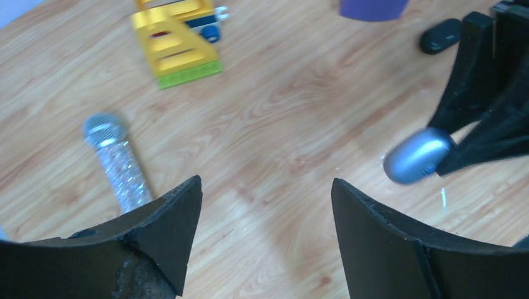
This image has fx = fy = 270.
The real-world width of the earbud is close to 4.0 cm.
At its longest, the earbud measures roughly 6.2 cm.
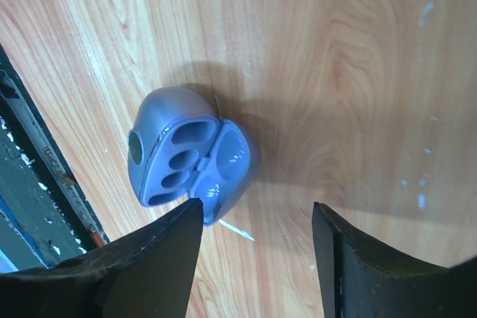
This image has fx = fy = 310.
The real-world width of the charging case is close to 5.6 cm.
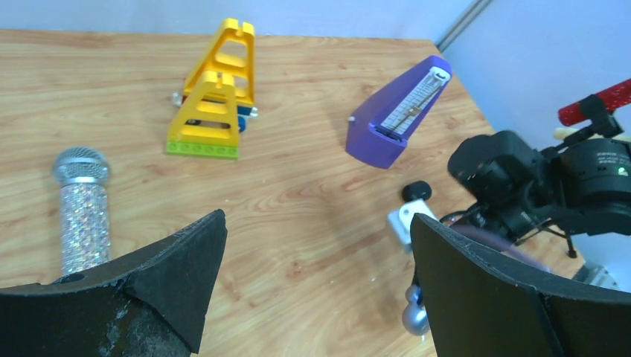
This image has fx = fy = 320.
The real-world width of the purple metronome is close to 9.0 cm.
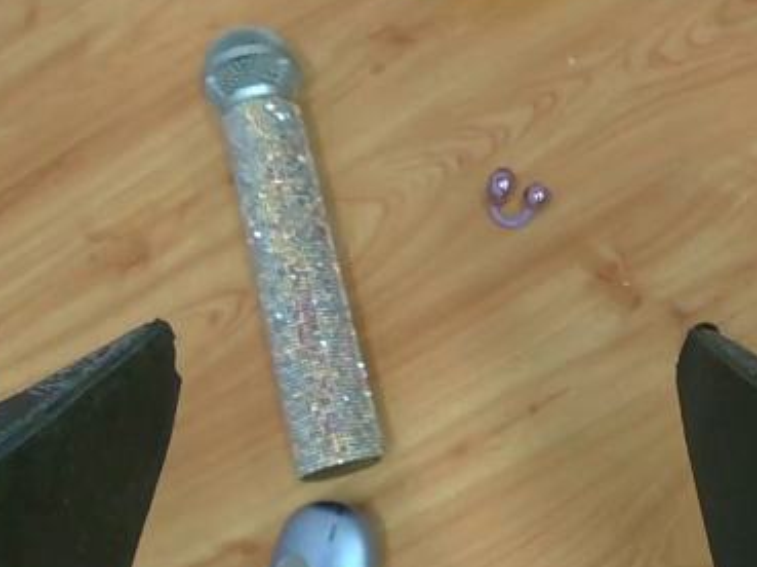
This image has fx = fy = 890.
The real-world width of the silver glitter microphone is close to 3.8 cm.
